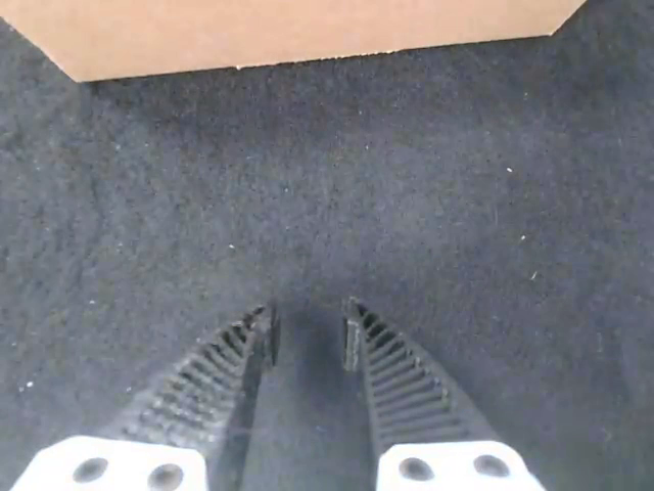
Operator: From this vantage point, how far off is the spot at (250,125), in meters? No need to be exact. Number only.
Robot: 0.17
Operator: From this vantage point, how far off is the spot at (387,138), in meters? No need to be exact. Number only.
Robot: 0.17
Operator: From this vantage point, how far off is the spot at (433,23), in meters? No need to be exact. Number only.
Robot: 0.16
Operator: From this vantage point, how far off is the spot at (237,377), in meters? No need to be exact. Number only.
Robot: 0.10
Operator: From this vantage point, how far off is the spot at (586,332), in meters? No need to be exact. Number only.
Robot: 0.17
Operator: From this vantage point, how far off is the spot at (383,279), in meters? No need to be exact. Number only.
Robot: 0.17
